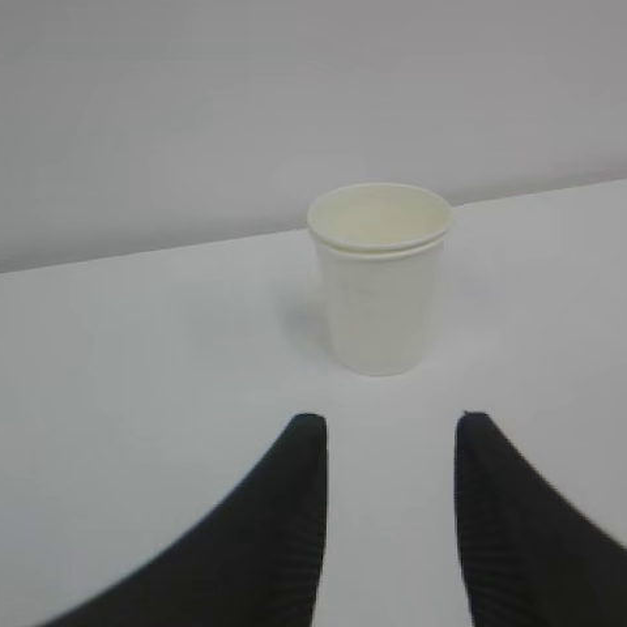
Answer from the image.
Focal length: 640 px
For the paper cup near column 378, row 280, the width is 60 millimetres.
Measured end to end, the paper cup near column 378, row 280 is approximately 105 millimetres.
